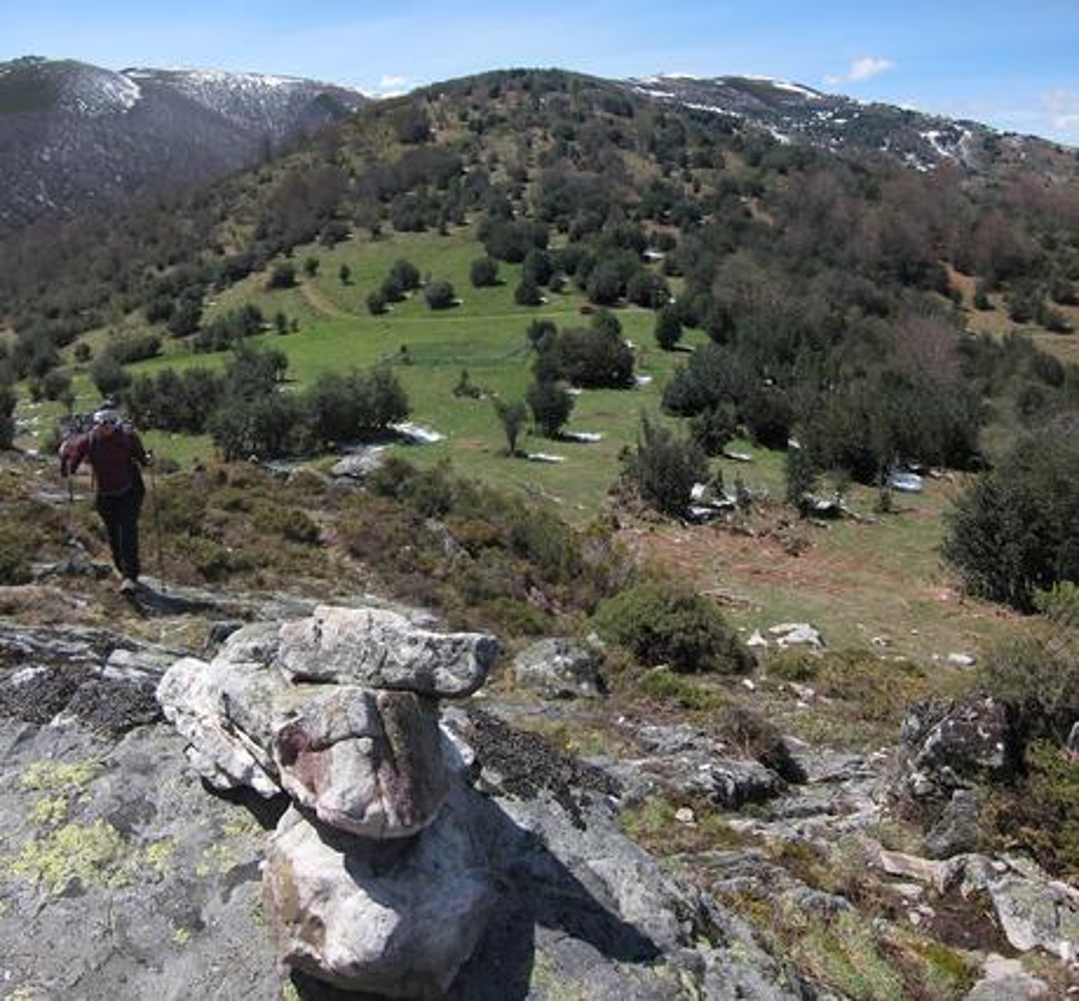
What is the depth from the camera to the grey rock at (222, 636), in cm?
999.6
